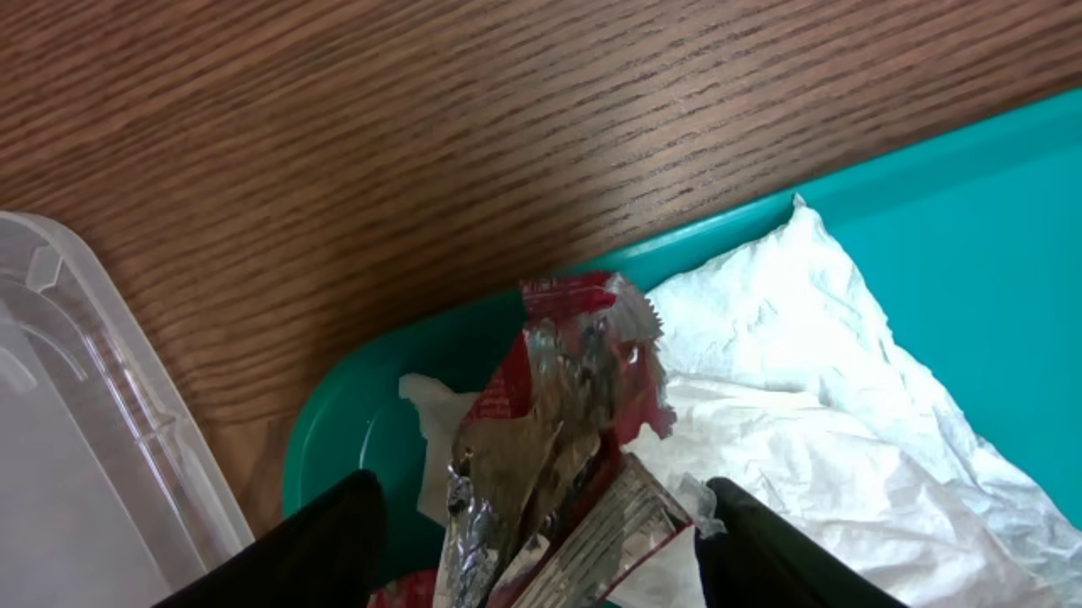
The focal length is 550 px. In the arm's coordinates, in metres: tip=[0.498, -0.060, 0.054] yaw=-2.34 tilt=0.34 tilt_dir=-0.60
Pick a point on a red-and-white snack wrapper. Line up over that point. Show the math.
Red-and-white snack wrapper: at (568, 399)
Spot straight below the gripper: (537, 499)
Error right in the picture ≈ 0.005 m
Error up in the picture ≈ 0.020 m
Picture right, in the arm's axes = (cos(yaw), sin(yaw)) = (cos(-2.34), sin(-2.34)) = (-0.696, -0.718)
Picture up, in the arm's axes = (-sin(yaw), cos(yaw)) = (0.718, -0.696)
Move = error right × picture right + error up × picture up = 0.005 × (-0.696, -0.718) + 0.020 × (0.718, -0.696) = (0.011, -0.018) m
Goal = tip + move = (0.498, -0.060) + (0.011, -0.018) = (0.509, -0.078) m
Length of the move = √(0.011² + (-0.018)²) = 0.021 m
Lined up already (within 0.02 m)? 0.021 ≥ 0.02, so no
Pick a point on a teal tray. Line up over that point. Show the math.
Teal tray: at (952, 217)
Spot straight below the gripper: (537, 499)
Error right in the picture ≈ 0.099 m
Error up in the picture ≈ 0.051 m
Picture right, in the arm's axes = (cos(yaw), sin(yaw)) = (cos(-2.34), sin(-2.34)) = (-0.696, -0.718)
Picture up, in the arm's axes = (-sin(yaw), cos(yaw)) = (0.718, -0.696)
Move = error right × picture right + error up × picture up = 0.099 × (-0.696, -0.718) + 0.051 × (0.718, -0.696) = (-0.032, -0.107) m
Goal = tip + move = (0.498, -0.060) + (-0.032, -0.107) = (0.466, -0.167) m
Length of the move = √((-0.032)² + (-0.107)²) = 0.112 m
Lined up already (within 0.02 m)? 0.112 ≥ 0.02, so no
